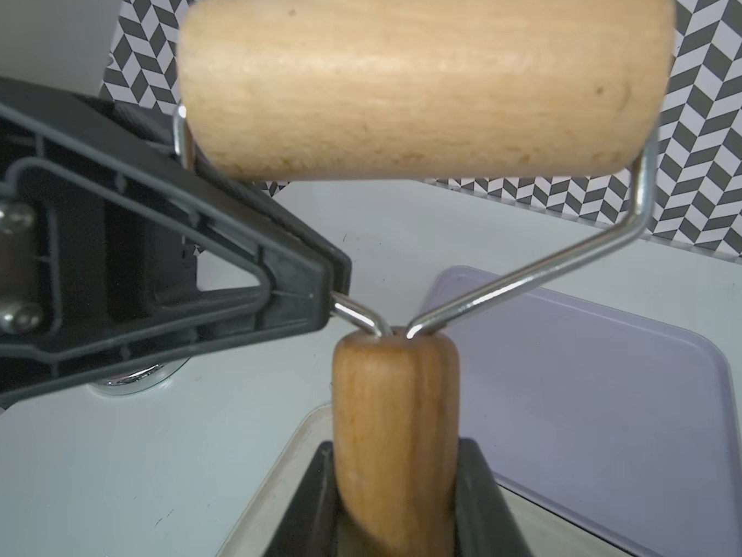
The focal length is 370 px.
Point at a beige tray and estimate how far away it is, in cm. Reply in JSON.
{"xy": [557, 537], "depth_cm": 29.5}
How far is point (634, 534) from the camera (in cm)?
29.2
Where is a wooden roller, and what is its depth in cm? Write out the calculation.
Position in the image: (506, 72)
Edge pixels: (184, 102), (669, 62)
Size in the image = sqrt((669 - 184)**2 + (102 - 62)**2) = 487 px
Physical size ~ 8.8 cm
Depth = focal length * physical size / size in the image = 370 * 8.8 / 487 = 6.7 cm
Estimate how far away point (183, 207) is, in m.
0.080
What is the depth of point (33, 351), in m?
0.083
